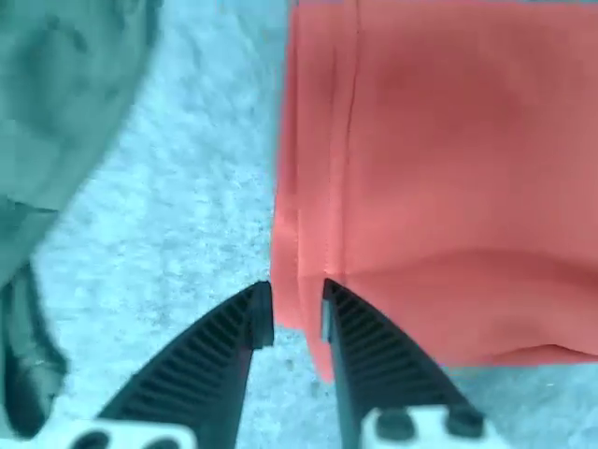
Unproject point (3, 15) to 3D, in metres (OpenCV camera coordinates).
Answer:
(-0.089, -0.063, 0.126)

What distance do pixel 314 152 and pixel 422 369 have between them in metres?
0.090

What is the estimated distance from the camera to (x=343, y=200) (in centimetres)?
16.4

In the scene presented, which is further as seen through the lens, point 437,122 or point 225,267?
point 225,267

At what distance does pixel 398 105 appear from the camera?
15.2cm

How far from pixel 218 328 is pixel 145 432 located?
3.5cm

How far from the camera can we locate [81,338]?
187 mm

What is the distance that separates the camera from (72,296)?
17.9 cm

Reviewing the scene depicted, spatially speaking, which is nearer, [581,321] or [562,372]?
[581,321]

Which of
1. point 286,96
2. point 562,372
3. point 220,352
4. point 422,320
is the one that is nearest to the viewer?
point 220,352

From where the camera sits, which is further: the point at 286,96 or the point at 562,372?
the point at 562,372

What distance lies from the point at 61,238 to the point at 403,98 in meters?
0.141

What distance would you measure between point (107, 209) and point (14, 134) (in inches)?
1.54

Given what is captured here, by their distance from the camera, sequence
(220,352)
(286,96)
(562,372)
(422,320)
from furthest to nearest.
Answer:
1. (562,372)
2. (422,320)
3. (286,96)
4. (220,352)

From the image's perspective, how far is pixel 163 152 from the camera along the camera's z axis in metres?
0.155

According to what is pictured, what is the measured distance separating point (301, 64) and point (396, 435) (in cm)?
11.7

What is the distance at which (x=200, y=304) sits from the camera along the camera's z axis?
0.596 feet

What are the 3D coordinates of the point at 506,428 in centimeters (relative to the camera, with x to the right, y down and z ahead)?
(10.8, 10.4, 21.8)

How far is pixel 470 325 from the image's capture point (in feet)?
0.581

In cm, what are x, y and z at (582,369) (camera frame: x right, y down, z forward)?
(13.7, 6.9, 20.3)

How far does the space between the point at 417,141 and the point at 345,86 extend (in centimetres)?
3.4

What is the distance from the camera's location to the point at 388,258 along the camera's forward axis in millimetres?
173

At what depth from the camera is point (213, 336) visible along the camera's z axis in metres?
0.104
